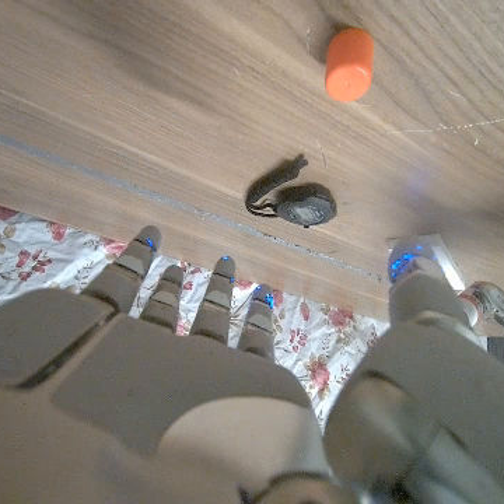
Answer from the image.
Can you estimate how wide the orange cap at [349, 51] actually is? I'd put it at 2.4 cm.
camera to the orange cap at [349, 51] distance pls About 17.4 cm from the camera.
